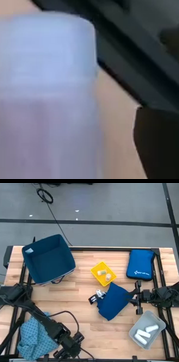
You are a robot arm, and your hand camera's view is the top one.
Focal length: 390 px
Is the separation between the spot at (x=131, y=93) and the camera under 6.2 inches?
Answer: Yes.
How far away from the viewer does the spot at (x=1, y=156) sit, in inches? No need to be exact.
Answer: 4
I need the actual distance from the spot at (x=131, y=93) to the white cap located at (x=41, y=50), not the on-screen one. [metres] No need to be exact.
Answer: 0.04
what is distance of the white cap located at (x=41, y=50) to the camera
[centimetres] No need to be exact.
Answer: 9
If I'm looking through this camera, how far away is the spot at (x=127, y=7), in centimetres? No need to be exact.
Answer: 12
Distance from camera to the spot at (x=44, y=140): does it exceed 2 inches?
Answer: Yes.
